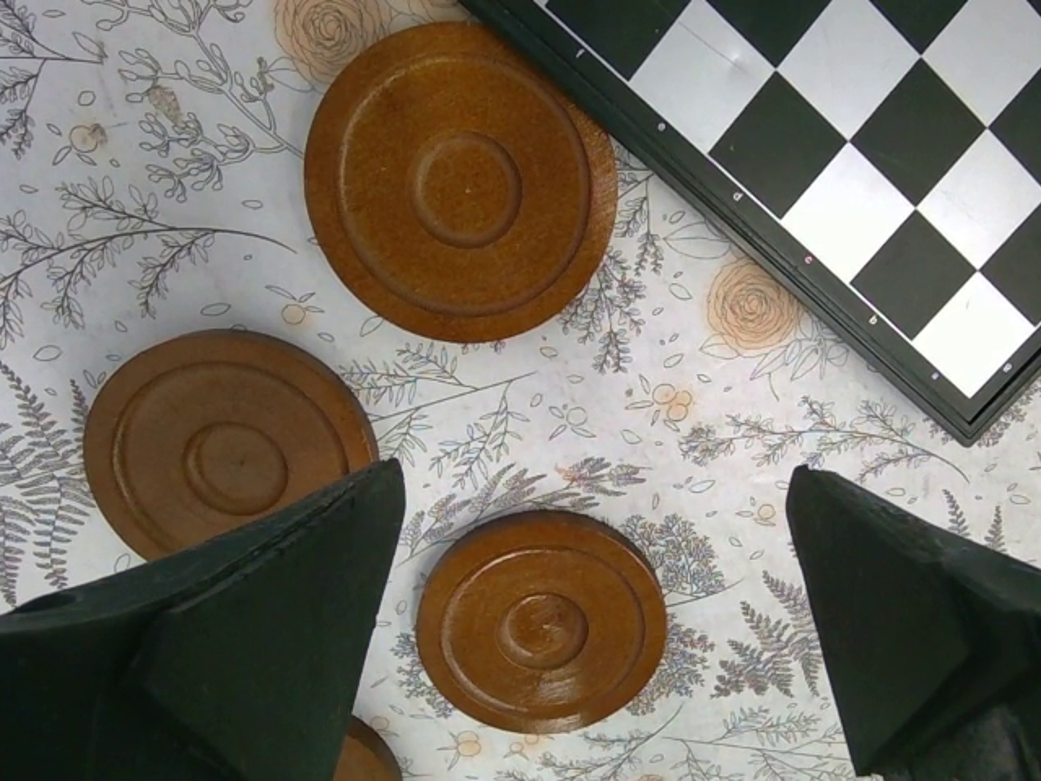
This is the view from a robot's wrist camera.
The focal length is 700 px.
Input: Give me the width of the coaster at pixel (x=461, y=166), please. Answer in inches.
Output: Approximately 4.3 inches
Input: Q: distance between the coaster at pixel (x=461, y=166) and the chessboard at pixel (x=953, y=155) in inches?
Output: Approximately 6.9 inches
